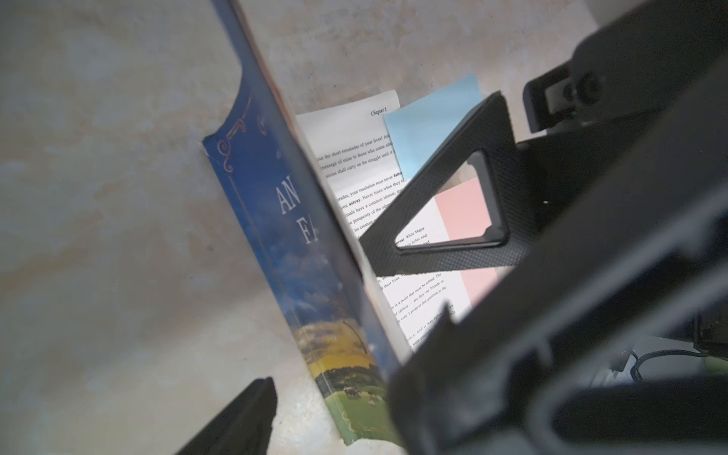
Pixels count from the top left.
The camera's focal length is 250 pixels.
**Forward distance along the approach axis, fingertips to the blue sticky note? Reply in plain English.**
That'd be 0.183 m.

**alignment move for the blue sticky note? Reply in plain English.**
Shift 0.047 m right and 0.068 m up.

